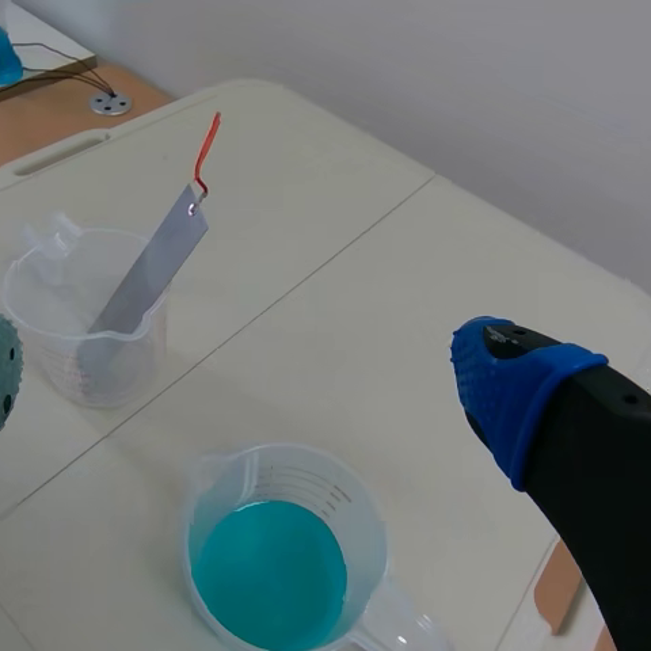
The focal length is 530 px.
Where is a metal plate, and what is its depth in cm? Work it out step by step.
Location: (105, 105)
Opposite edges: (89, 103), (131, 106)
Apparent size = √((131 - 89)² + (106 - 103)²) = 42 px
Physical size ≈ 7.2 cm
Depth = focal length × physical size / apparent size = 530 × 7.2 / 42 = 90.9 cm
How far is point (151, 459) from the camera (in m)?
0.333
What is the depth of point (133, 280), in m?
0.330
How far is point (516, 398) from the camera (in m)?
0.094
